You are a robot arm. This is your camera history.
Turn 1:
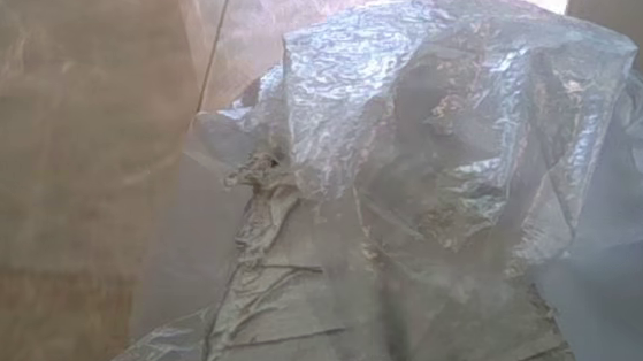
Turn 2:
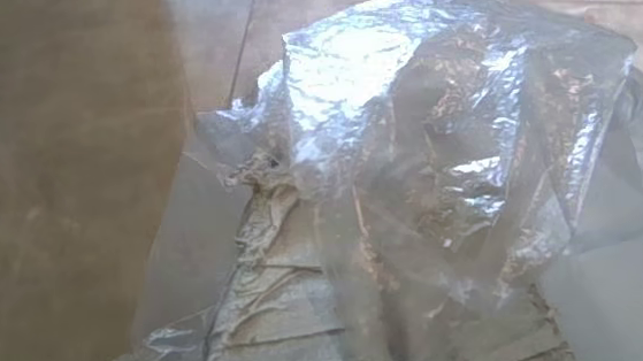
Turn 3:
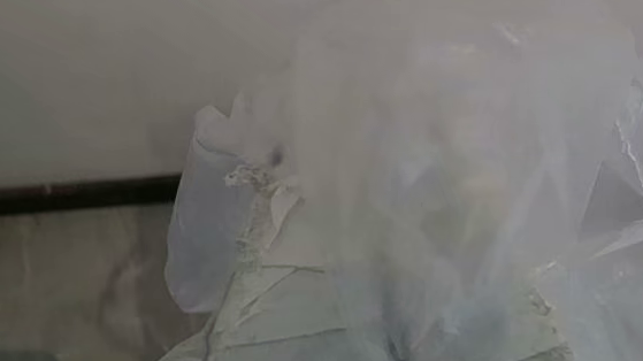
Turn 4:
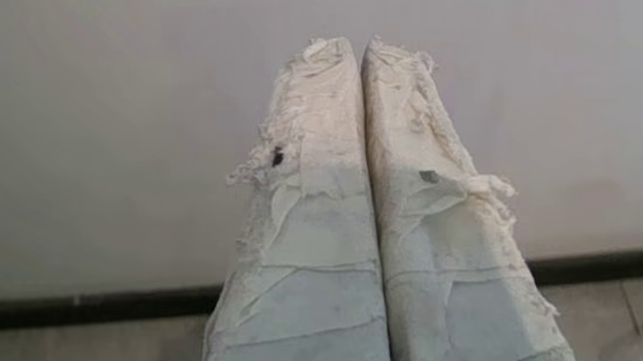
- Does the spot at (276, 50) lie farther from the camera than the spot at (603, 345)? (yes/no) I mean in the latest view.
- no
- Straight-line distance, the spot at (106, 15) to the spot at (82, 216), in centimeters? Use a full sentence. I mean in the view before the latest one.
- The direct distance between the spot at (106, 15) and the spot at (82, 216) works out to 32.9 cm.
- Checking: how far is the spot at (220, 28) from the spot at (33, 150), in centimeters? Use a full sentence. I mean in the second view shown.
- The straight-line distance between the spot at (220, 28) and the spot at (33, 150) is 34.1 cm.
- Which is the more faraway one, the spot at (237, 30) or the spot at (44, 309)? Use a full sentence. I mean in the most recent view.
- Given the spot at (237, 30) and the spot at (44, 309), the farther one from the lens is the spot at (44, 309).
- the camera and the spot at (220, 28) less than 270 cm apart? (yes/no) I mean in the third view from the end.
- yes
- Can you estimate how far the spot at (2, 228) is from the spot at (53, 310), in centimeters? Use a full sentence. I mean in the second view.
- Measured in 3D, the distance from the spot at (53, 310) to the spot at (2, 228) is 14.6 cm.
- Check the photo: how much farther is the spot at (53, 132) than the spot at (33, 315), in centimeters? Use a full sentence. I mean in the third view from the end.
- The range offset of the spot at (53, 132) beyond the spot at (33, 315) is 17.4 cm.
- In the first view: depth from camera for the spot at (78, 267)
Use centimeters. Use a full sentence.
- The distance from the camera to the spot at (78, 267) is 87.5 cm.
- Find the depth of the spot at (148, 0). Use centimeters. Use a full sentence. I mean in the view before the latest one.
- The z-distance from the camera to the spot at (148, 0) is 48.2 cm.
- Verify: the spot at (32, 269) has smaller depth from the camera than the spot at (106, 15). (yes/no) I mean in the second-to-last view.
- no
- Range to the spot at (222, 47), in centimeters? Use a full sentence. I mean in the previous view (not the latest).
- The spot at (222, 47) has a depth from the camera of 54.4 cm.
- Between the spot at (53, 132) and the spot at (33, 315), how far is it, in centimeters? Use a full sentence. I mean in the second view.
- The spot at (33, 315) and the spot at (53, 132) are 28.3 cm apart.
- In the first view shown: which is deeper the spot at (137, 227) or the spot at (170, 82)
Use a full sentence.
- As for the spot at (137, 227) and the spot at (170, 82), the farther away is the spot at (170, 82).
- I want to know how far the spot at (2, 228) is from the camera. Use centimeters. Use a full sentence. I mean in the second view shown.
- The distance from the camera to the spot at (2, 228) is 91.7 cm.
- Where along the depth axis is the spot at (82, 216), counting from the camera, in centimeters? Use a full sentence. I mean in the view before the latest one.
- The spot at (82, 216) is at a depth of 76.6 cm.
